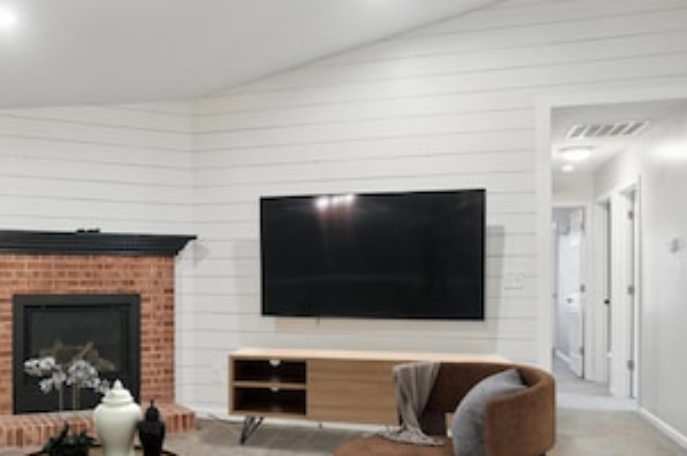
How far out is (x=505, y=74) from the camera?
15.9ft

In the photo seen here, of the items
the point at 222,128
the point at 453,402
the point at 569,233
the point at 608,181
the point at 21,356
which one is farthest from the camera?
the point at 569,233

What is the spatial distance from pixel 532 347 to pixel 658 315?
1.27m

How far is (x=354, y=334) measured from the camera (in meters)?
4.72

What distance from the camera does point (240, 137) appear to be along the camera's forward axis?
16.5ft

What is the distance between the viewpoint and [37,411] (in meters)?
4.17

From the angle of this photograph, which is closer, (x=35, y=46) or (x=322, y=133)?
(x=35, y=46)

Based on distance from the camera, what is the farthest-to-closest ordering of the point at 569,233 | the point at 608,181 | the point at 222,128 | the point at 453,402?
the point at 569,233, the point at 608,181, the point at 222,128, the point at 453,402

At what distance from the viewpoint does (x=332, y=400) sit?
13.8ft

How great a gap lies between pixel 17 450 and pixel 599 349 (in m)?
6.39

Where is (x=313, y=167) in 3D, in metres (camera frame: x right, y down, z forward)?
(-0.27, -0.46, 4.93)

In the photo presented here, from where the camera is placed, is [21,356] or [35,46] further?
[21,356]

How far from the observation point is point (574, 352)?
9046mm

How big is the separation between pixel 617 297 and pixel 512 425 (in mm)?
5027

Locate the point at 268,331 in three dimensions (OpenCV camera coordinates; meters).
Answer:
(-0.62, 0.83, 4.82)

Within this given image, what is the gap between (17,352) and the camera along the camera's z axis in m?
4.20

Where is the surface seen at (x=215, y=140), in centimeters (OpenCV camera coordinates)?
(-108, -72, 506)

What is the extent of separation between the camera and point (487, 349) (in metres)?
4.65

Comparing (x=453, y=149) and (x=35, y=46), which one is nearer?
(x=35, y=46)

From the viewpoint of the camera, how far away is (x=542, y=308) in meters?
4.63

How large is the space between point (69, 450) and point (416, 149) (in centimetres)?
335

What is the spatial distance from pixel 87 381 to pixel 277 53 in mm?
2887

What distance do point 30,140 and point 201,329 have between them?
6.66 ft
